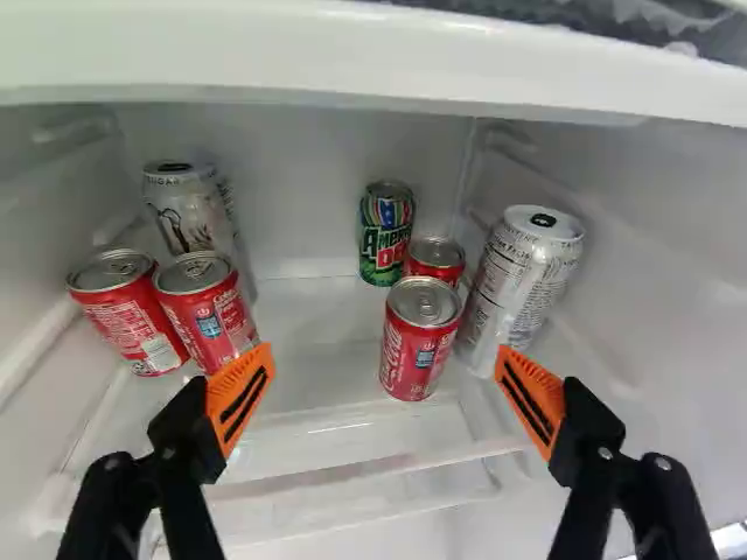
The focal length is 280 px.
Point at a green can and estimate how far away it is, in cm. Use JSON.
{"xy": [388, 203], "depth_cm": 30.4}
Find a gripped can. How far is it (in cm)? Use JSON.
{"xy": [112, 288], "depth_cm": 19.2}
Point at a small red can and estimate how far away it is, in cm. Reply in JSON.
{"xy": [201, 300], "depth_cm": 20.0}
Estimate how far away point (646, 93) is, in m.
0.077
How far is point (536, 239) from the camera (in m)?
0.186
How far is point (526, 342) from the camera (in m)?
0.243
